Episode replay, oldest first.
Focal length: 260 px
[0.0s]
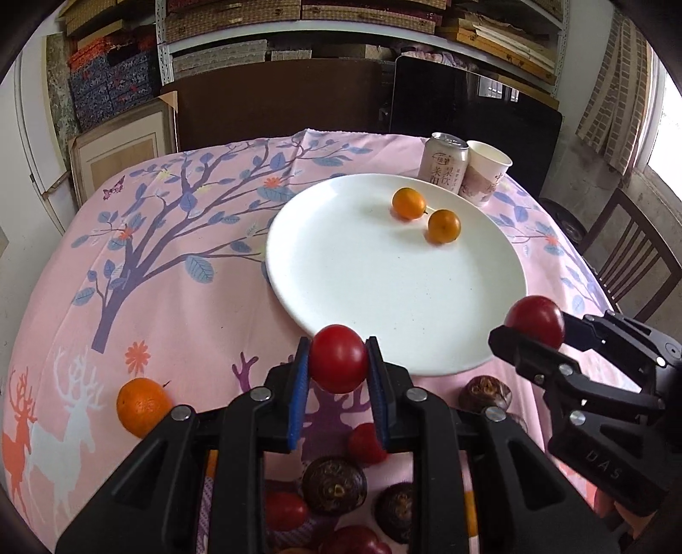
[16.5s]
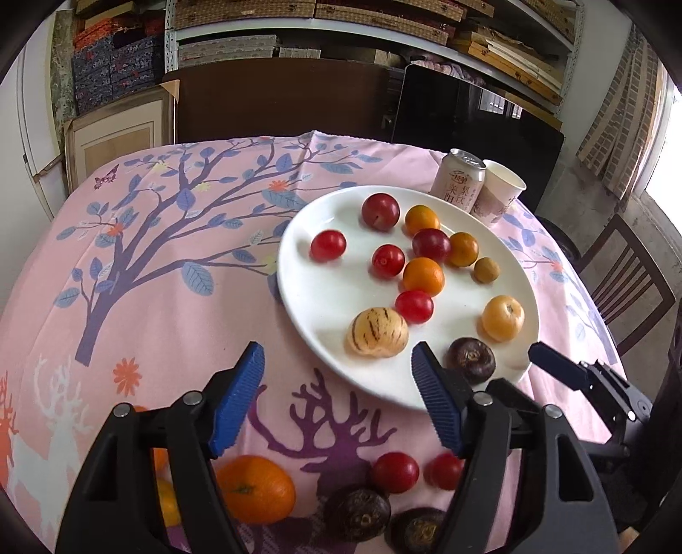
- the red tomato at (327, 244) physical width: 3 centimetres
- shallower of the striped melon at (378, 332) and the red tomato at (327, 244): The striped melon
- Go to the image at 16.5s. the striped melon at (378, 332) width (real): 4 centimetres
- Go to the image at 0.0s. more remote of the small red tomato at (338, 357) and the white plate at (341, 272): The white plate
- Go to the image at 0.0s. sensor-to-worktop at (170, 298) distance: 22 centimetres
